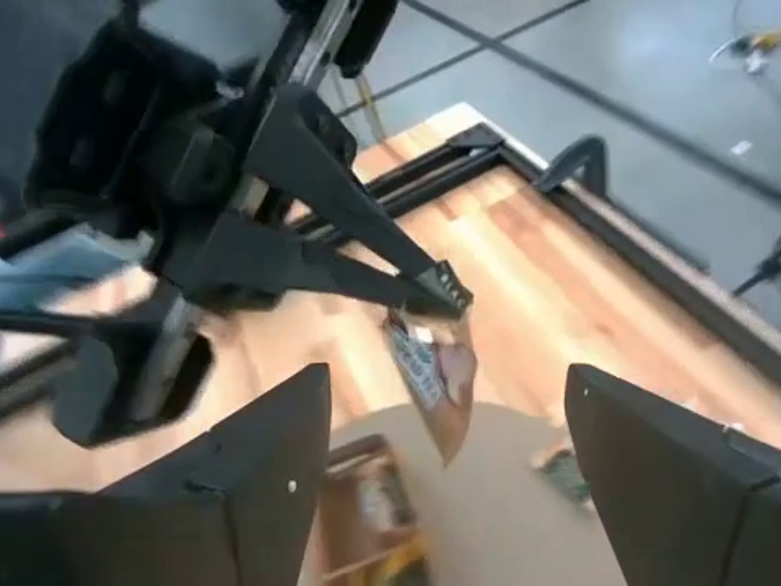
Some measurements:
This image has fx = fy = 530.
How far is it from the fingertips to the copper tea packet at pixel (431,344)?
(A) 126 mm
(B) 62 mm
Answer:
B
